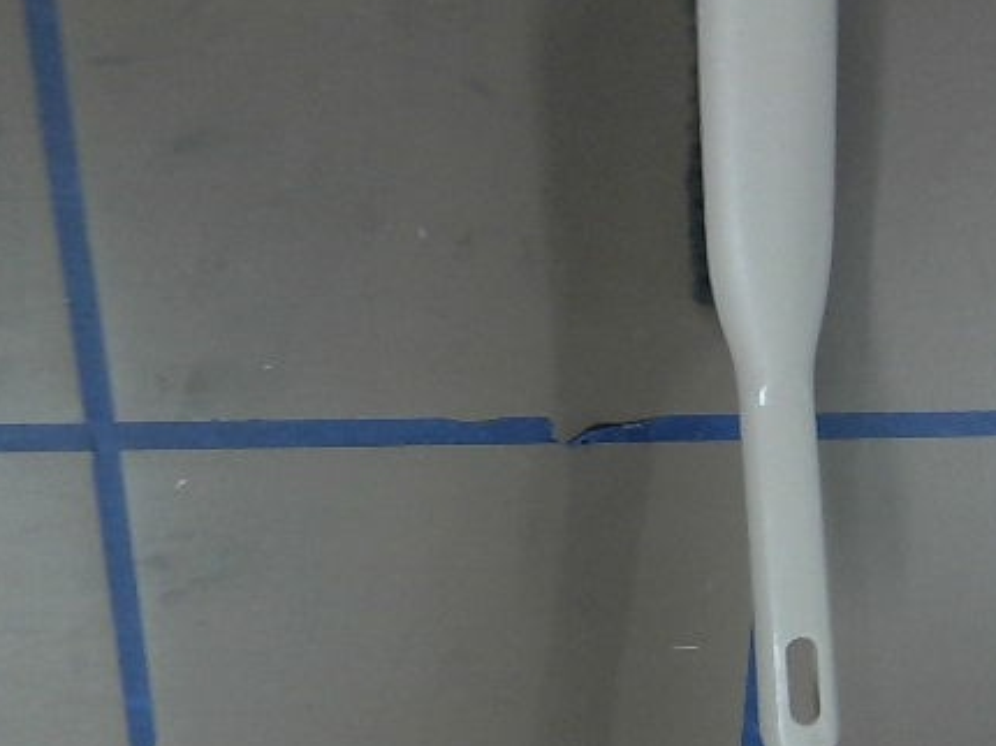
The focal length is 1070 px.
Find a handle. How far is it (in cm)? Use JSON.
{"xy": [795, 689], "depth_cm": 34.1}
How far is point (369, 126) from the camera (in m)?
0.342
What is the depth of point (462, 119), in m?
0.345
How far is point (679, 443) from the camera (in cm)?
39.3
